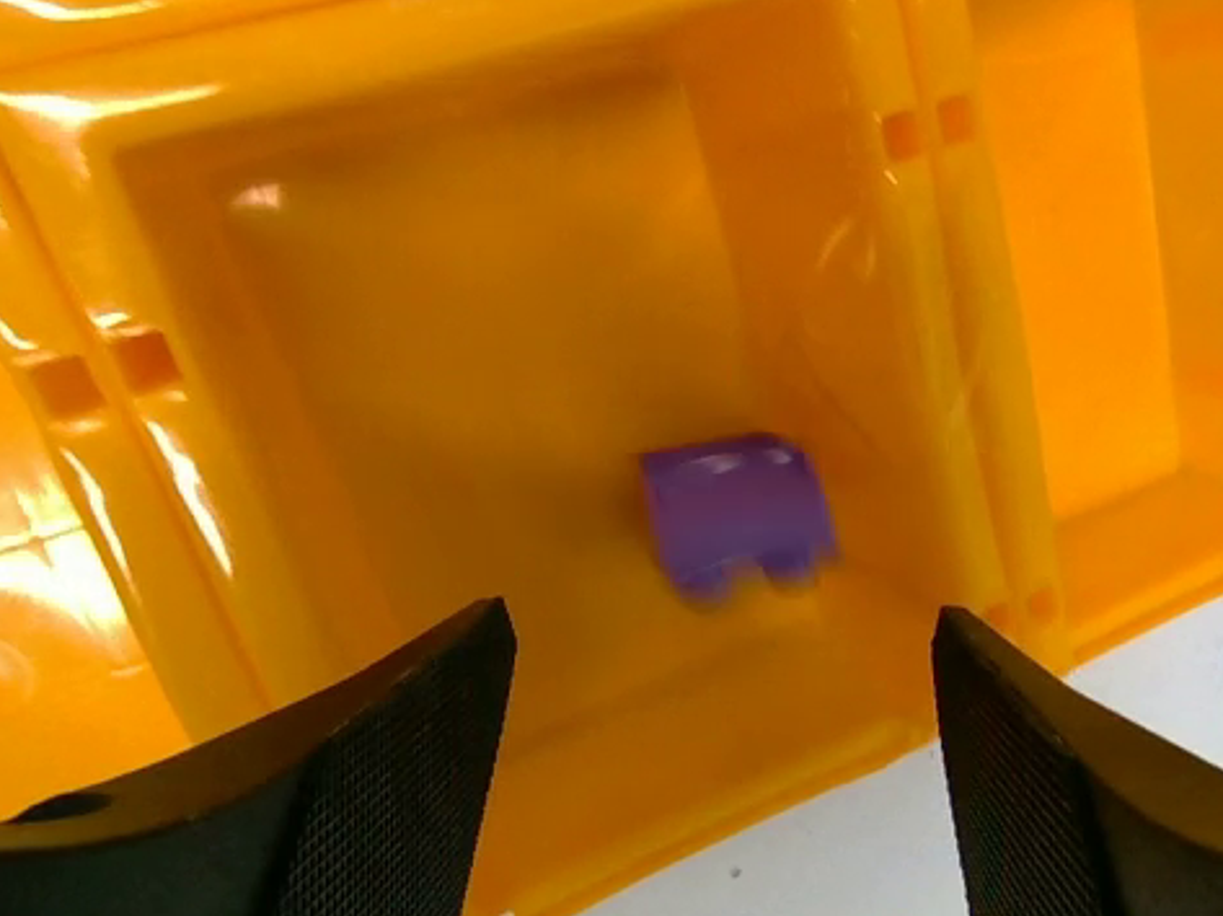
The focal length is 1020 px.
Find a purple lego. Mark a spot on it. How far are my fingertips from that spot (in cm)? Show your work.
Where the fingertips would meet: pixel (719, 621), depth ≈ 14.9 cm
Purple lego: pixel (740, 511), depth ≈ 21.0 cm
Forward = object depth - fingertip depth = 21.0 - 14.9 = 6.1 cm
Right of the fingertips ≈ 0.2 cm
Down from the fingertips ≈ -1.6 cm
Total distance = √(forward² + right² + down²) = √(6.1² + 0.2² + (-1.6)²) = 6.3 cm
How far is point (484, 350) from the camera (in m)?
0.213
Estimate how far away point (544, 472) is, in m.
0.225
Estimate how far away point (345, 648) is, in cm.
15.2
